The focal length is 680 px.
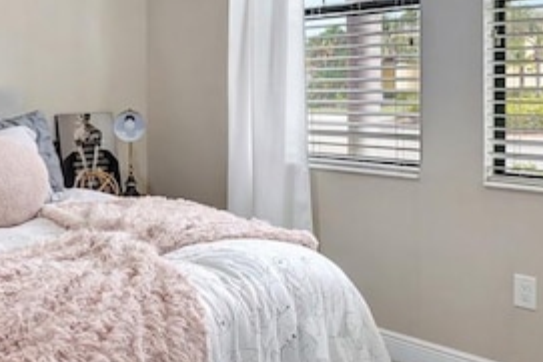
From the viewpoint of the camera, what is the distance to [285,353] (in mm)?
1818

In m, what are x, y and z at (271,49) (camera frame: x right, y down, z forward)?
(-0.01, -0.63, 3.23)

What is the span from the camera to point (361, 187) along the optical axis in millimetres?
3137

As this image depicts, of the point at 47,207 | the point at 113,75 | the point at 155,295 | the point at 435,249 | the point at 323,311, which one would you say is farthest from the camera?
the point at 113,75

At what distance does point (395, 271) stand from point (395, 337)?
284 millimetres

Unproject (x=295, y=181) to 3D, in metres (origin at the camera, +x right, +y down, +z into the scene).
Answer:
(0.10, 0.00, 3.21)

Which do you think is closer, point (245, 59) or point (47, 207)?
point (47, 207)

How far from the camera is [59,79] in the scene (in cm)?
352

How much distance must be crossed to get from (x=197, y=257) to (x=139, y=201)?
2.51ft

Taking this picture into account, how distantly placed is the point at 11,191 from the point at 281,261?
1.05m

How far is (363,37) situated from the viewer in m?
3.11

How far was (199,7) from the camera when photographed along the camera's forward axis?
12.0ft

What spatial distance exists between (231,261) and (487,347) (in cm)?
143

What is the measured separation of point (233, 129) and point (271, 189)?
1.22 feet

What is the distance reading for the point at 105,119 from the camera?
3.59 metres

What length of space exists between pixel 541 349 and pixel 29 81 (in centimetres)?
255

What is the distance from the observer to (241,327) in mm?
1673

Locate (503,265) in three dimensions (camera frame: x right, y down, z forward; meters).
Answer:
(0.85, 0.31, 2.79)

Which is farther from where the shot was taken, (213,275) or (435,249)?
(435,249)

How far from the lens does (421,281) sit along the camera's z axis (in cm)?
302

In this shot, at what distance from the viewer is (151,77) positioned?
3953mm

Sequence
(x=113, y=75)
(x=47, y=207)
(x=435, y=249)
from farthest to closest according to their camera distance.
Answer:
(x=113, y=75) → (x=435, y=249) → (x=47, y=207)

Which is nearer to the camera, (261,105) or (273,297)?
(273,297)
